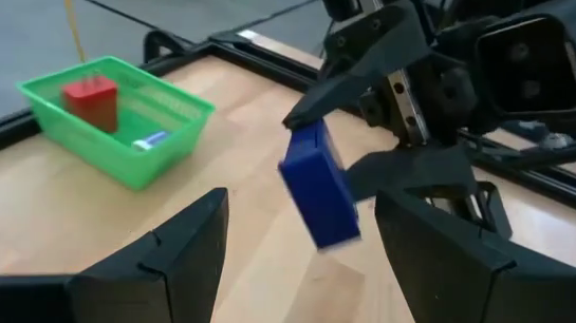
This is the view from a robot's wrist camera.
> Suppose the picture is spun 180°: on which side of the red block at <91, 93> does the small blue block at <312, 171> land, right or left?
left
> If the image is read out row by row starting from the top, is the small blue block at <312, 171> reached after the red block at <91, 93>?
yes
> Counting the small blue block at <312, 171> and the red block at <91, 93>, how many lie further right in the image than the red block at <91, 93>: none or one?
one
